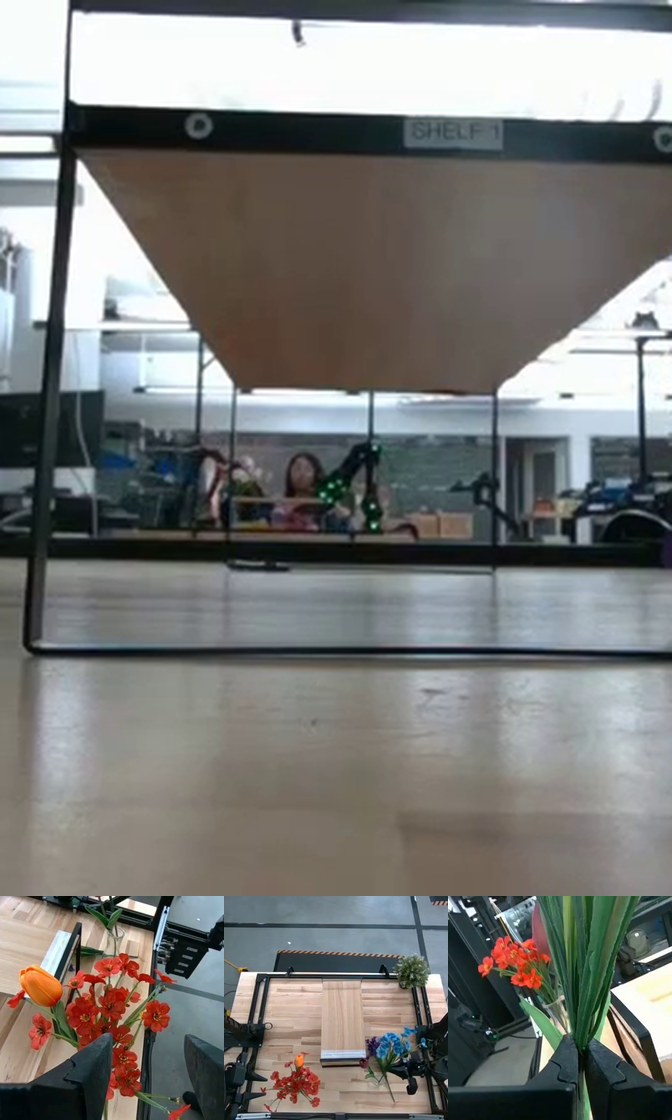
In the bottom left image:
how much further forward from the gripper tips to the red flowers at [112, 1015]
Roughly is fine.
approx. 5 inches
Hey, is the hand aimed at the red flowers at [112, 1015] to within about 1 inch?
no
